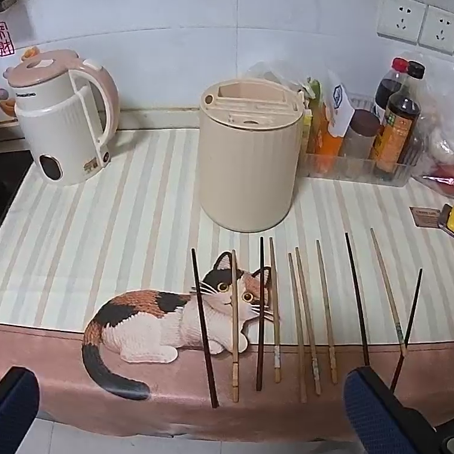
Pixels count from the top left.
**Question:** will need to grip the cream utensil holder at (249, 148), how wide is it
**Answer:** 13.9 centimetres.

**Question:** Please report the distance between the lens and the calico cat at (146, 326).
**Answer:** 50.5 centimetres.

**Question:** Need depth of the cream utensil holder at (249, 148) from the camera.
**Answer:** 44.5 centimetres.

